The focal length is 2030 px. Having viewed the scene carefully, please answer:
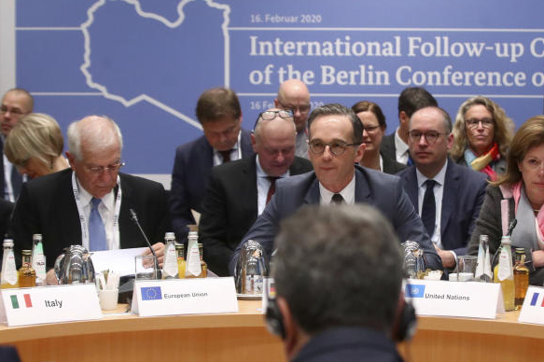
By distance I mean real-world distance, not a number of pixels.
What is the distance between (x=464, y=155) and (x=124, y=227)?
3213 millimetres

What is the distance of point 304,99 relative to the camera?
1149 cm

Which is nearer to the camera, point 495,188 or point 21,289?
point 21,289

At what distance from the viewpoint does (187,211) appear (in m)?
10.9

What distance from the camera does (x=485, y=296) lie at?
21.0 feet

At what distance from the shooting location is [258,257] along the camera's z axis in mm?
7211

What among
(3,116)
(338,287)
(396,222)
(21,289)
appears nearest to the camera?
(338,287)

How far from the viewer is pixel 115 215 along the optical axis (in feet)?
28.6

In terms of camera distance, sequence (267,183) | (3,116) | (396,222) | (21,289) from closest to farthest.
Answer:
(21,289) < (396,222) < (267,183) < (3,116)

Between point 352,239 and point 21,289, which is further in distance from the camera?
point 21,289

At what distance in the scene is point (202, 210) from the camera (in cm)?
991

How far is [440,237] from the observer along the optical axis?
9.64 meters

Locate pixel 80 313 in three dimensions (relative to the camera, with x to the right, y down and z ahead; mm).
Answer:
(-600, 414, 6383)

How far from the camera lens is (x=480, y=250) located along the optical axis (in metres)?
7.17

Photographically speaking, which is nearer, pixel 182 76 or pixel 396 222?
pixel 396 222

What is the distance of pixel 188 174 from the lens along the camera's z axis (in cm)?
1083

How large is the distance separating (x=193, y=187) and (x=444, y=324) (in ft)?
14.8

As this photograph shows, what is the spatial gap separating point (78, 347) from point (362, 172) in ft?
6.96

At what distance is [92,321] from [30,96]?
5.90 m

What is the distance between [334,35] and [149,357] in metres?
6.09

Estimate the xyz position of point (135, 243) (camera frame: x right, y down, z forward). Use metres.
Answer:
(-0.58, 0.26, 8.68)

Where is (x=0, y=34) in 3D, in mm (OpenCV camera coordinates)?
(-1634, -884, 12237)

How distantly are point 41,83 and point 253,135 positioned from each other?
8.50ft
